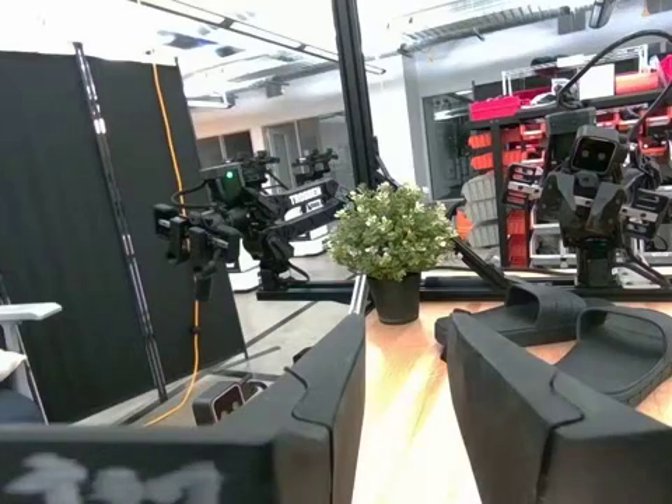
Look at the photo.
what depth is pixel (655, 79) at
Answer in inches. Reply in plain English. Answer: Pixel (655, 79) appears at a camera distance of 76.7 inches.
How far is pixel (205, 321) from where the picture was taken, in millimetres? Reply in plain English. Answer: Pixel (205, 321) appears at a camera distance of 2560 millimetres.
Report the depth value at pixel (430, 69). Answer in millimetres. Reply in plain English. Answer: Along the camera's viewing axis, pixel (430, 69) is 5228 millimetres out.
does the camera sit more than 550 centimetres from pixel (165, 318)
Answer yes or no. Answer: No
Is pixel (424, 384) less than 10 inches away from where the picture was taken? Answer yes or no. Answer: No
